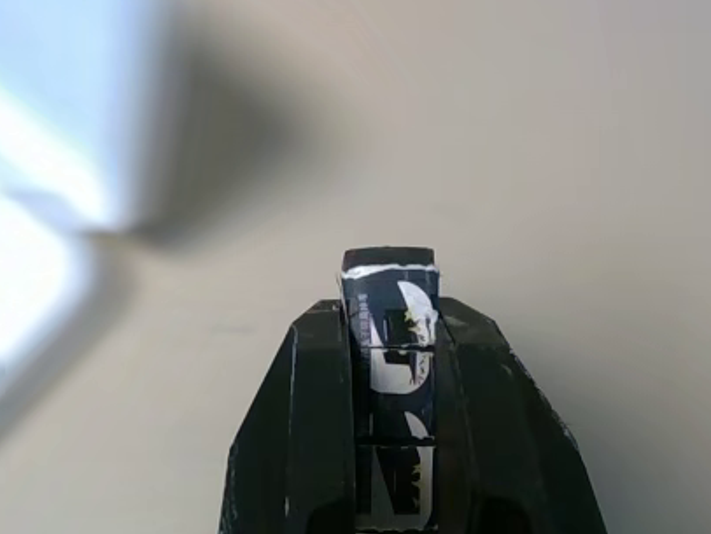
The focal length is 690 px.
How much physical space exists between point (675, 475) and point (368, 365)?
0.113 m

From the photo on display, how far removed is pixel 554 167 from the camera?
0.205 metres

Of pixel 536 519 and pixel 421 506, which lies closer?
pixel 536 519

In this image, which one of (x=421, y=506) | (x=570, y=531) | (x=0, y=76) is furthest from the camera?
(x=0, y=76)

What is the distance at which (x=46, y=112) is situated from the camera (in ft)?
0.589

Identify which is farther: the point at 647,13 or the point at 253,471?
the point at 647,13

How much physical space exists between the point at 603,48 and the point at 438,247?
85 mm

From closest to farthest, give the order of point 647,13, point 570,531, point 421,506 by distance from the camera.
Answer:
1. point 570,531
2. point 421,506
3. point 647,13

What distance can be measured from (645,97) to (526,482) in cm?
16.7

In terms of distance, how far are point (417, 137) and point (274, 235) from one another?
0.052 m

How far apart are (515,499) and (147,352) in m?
0.131

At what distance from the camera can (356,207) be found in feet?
0.655

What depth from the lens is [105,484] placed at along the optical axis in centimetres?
17.6

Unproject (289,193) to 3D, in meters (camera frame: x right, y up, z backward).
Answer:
(-0.019, 0.021, -0.201)

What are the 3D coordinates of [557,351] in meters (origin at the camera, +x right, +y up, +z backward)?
(0.055, -0.023, -0.189)

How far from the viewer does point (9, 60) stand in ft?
0.583

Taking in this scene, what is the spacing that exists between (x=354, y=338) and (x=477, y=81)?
127mm

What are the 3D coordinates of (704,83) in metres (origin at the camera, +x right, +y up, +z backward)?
(0.107, 0.056, -0.215)

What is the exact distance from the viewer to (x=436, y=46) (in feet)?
0.711

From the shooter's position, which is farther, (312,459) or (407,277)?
(407,277)

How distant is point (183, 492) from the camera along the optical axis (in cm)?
17.6

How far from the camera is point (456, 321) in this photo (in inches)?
4.52

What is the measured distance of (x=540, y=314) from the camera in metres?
0.192
